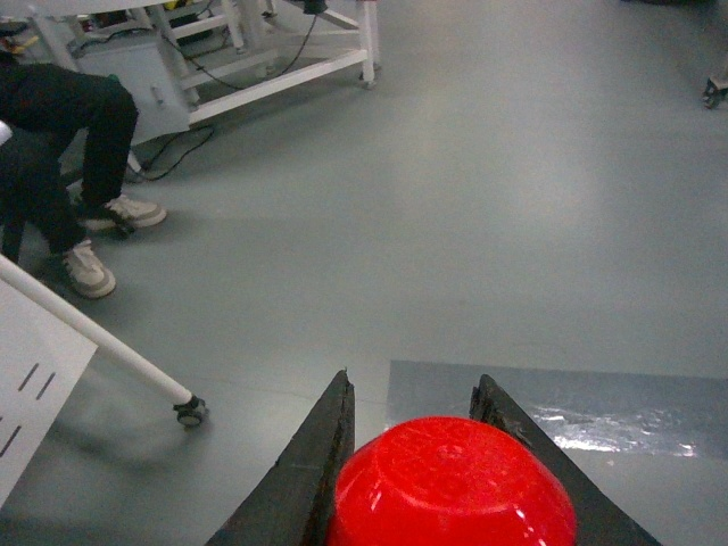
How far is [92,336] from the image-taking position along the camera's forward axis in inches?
34.08

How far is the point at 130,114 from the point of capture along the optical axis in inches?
52.35

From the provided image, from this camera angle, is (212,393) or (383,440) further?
(212,393)

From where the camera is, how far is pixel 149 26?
1.637 m

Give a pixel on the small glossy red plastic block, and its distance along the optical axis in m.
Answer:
(451,485), 0.061 m

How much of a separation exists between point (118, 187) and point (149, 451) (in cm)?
89.0

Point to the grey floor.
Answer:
[478,216]

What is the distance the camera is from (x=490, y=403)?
0.297ft

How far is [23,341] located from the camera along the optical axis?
76.5 cm

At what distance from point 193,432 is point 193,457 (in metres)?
0.063

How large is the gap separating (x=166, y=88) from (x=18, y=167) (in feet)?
1.932

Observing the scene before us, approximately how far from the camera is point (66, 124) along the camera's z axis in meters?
1.264

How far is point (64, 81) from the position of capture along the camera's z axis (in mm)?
1236

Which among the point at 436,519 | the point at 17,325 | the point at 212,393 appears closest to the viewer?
the point at 436,519

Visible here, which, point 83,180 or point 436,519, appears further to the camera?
point 83,180

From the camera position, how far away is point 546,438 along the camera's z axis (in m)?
0.074

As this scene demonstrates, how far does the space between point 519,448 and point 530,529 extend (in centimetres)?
1.2

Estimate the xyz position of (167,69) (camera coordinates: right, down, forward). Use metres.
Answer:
(-0.685, -0.727, 1.532)

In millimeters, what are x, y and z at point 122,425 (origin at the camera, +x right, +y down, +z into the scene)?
(-617, 353, 1130)
